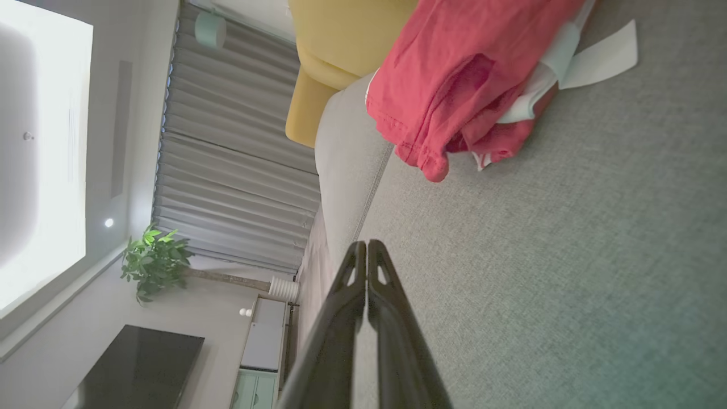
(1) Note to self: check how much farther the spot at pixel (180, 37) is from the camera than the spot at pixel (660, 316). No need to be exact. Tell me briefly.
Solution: I'd say 9 feet.
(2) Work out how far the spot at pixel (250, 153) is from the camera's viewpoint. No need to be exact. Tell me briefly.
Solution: Somewhere near 12 feet.
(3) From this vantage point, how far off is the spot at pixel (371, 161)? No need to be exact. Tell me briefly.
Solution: About 2 feet from the camera.
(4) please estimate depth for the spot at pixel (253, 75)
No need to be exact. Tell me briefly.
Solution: Looks like 10 feet.
